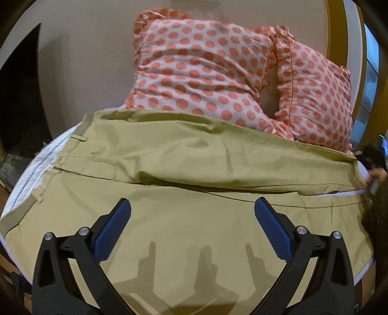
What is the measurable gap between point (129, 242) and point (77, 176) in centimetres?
15.8

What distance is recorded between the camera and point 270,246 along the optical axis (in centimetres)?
14.6

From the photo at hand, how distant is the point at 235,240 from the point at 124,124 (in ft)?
1.005

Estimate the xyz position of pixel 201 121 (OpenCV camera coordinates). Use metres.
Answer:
(0.021, -0.085, 0.329)

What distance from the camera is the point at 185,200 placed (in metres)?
0.198

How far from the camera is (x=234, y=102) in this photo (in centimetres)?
36.2

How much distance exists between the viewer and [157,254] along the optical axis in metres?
0.135

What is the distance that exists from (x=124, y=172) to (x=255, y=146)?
0.277 m

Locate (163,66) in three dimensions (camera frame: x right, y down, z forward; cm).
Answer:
(-7.8, -25.2, 34.5)

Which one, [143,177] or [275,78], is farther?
[275,78]

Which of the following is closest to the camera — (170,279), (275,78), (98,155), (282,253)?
(282,253)

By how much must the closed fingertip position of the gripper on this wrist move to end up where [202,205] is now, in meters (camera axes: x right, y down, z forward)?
(0.014, 0.027, 0.063)

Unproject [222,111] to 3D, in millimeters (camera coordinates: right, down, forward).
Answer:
(74, -119, 352)

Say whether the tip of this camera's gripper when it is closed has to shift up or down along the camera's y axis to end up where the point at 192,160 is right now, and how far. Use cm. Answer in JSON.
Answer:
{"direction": "up", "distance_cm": 3.3}

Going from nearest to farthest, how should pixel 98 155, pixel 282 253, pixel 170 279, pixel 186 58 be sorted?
pixel 282 253 < pixel 170 279 < pixel 98 155 < pixel 186 58

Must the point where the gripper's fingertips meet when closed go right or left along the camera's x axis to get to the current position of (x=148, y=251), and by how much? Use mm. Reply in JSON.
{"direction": "left", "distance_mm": 49}

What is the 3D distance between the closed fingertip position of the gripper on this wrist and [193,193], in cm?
7.8

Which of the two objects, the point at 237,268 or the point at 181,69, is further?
the point at 181,69

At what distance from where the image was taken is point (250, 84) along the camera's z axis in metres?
0.402

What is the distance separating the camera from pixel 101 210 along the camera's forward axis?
0.540ft

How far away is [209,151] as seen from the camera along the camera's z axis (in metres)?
0.272

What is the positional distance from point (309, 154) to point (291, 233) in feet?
1.184

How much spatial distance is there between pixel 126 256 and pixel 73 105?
72.3cm

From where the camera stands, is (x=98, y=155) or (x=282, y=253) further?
(x=98, y=155)

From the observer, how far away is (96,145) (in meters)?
0.267

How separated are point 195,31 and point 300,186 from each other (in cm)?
47.6

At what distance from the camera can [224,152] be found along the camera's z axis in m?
0.276
